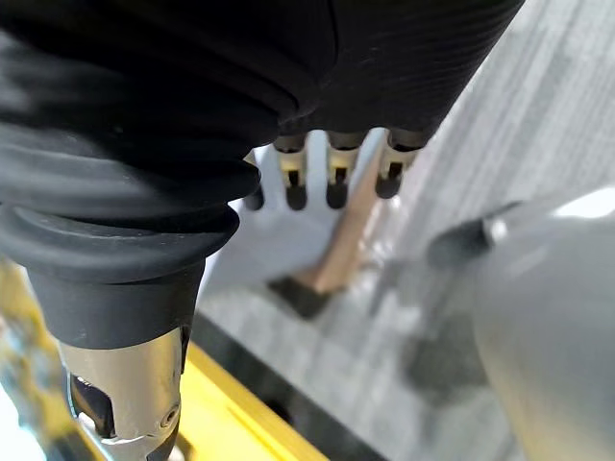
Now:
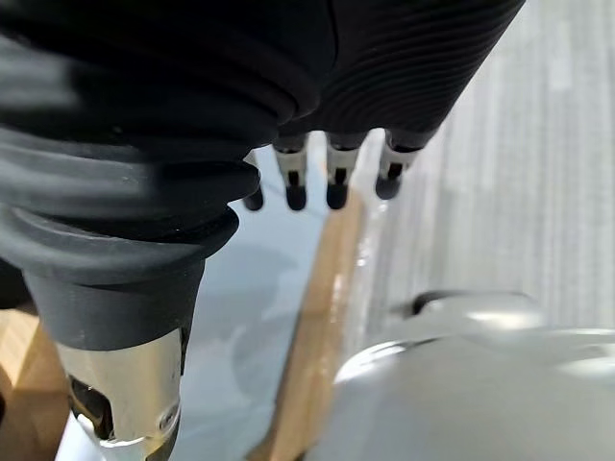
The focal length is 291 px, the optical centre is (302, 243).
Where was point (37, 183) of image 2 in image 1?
on the gripper
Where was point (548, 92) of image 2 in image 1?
out of view
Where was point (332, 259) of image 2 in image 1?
hidden
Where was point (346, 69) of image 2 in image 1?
on the gripper
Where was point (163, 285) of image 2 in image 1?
on the gripper
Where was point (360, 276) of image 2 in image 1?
[429, 152]
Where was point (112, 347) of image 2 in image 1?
on the gripper
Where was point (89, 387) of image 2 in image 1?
on the gripper
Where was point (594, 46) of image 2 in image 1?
out of view
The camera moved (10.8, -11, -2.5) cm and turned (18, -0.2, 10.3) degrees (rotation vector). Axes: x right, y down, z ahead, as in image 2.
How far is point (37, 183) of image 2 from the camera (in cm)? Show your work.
In image 1: it moves with the camera, so can't triangulate
Depth by eye ≈ 4.3 cm
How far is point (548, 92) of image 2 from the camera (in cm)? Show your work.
In image 1: out of view, so can't triangulate
Depth by eye ≈ 58.1 cm
